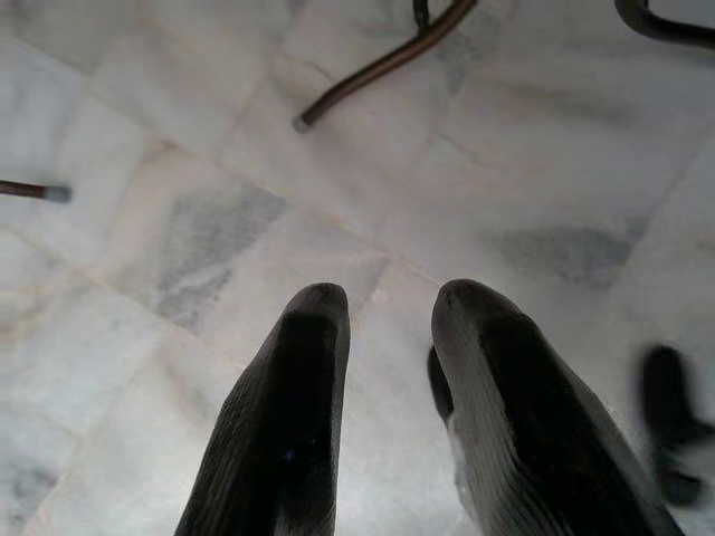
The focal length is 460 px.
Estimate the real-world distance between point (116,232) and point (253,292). The real-world distance between point (116,232) and point (253,292) is approximately 25.7 cm.
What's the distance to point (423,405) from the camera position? Looking through the camera, point (423,405) is about 62.8 cm away.
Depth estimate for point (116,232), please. Along the camera's viewing axis, point (116,232) is 73.1 cm out.
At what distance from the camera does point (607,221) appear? From the viewpoint of this photo, point (607,221) is 62.5 cm away.
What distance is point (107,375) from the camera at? The camera sees point (107,375) at a depth of 70.2 cm.
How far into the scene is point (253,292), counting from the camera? Point (253,292) sits 67.8 cm from the camera.
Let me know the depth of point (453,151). The image puts point (453,151) at a depth of 65.8 cm.
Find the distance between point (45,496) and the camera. Point (45,496) appears at a camera distance of 69.8 cm.
